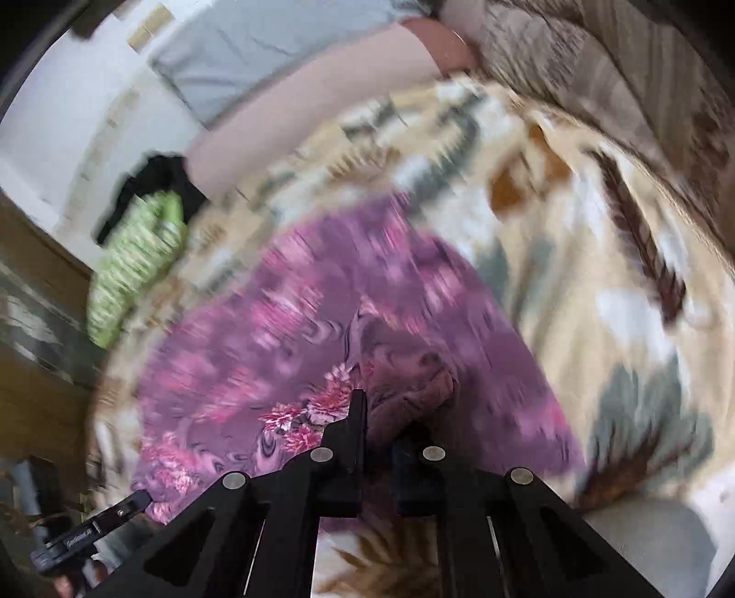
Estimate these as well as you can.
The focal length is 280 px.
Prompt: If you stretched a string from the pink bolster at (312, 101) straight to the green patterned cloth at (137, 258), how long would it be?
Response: approximately 53.6 cm

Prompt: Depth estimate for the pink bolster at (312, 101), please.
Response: approximately 43.8 cm

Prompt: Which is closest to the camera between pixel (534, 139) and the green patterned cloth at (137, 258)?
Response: pixel (534, 139)

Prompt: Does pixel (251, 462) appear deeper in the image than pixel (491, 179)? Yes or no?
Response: no

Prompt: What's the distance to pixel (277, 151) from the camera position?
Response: approximately 49.9 cm

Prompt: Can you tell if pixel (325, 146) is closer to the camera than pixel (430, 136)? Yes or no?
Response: no

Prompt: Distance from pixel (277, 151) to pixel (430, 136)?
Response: approximately 35.0 cm

